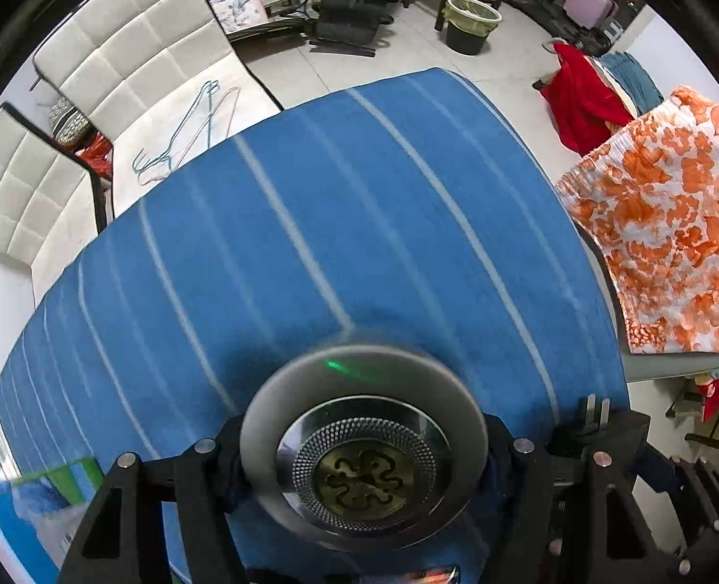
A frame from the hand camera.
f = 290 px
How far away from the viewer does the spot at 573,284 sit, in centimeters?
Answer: 12.4
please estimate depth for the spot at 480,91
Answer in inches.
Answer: 5.6
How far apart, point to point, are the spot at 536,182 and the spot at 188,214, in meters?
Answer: 0.184
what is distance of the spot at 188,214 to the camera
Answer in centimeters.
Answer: 12.9
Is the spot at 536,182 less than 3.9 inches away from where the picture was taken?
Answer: No
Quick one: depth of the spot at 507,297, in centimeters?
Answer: 12.3
